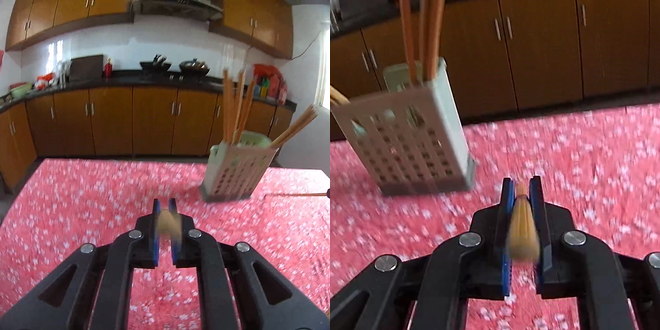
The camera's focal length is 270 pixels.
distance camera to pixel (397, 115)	10.2 inches
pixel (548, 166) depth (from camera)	13.2 inches
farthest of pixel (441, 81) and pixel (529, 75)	Pixel (529, 75)
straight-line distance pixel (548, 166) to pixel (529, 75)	46.7 inches
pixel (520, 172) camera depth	13.3 inches
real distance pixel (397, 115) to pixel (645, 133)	12.5 inches
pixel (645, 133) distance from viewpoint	13.3 inches
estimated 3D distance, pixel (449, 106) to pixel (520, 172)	4.7 inches
